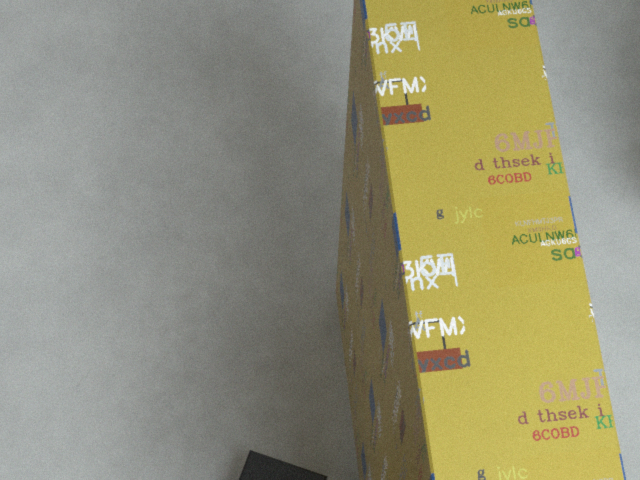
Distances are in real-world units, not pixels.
Give an estimate of the distance between the spot at pixel (481, 259) and the spot at pixel (553, 129).
Answer:
I'd say 4.9 cm.
Give an estimate of the distance between the spot at pixel (381, 459) and the spot at pixel (426, 354).
Answer:
I'd say 15.0 cm.
Give an estimate of the distance between the spot at pixel (549, 213) and the spot at pixel (368, 66).
Answer:
I'd say 7.7 cm.
